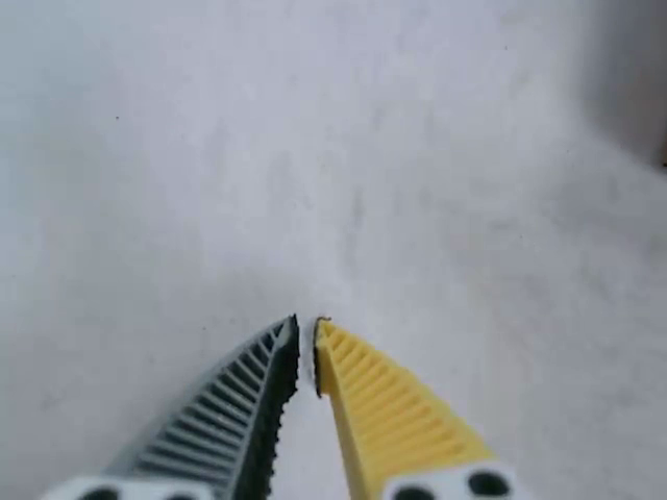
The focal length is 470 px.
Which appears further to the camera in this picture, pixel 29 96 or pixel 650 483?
pixel 29 96

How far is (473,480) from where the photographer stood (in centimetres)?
7.6

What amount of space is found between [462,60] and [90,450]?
188mm

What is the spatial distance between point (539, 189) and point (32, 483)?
19.5cm

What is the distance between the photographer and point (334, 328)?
0.12m

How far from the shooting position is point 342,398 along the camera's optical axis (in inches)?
3.95

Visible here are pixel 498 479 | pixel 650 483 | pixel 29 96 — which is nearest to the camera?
pixel 498 479

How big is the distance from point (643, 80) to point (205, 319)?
0.18 meters

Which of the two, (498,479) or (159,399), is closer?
(498,479)

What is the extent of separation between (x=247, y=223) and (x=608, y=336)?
125 millimetres

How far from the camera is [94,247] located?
6.67 inches

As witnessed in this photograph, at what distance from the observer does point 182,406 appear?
0.307 ft

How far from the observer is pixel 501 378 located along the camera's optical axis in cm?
15.0

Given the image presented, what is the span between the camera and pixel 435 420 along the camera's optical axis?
0.09 metres

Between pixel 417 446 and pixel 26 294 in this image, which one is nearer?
pixel 417 446

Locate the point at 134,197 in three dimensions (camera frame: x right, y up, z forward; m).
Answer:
(-0.073, 0.020, 0.173)

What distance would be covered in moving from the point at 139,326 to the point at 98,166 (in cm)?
6.3

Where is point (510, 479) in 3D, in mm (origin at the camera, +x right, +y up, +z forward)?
(28, -36, 75)

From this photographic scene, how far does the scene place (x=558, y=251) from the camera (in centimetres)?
15.8

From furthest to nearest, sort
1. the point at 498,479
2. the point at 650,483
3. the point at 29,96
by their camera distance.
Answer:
the point at 29,96 > the point at 650,483 > the point at 498,479

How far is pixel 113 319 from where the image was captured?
163 mm

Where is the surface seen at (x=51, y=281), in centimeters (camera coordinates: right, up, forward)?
(-10.0, -1.1, 16.7)

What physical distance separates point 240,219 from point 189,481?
105mm
